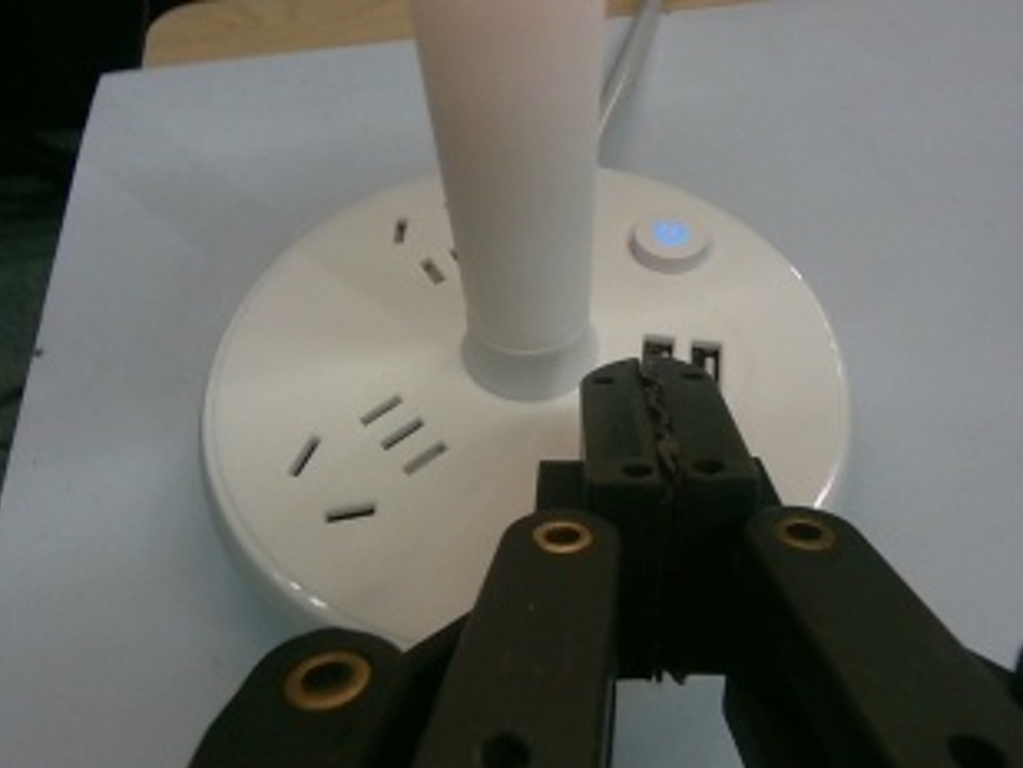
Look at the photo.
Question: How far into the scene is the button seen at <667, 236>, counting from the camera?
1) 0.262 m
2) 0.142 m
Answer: 2)

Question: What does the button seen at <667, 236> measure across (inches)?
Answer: 0.6 in.

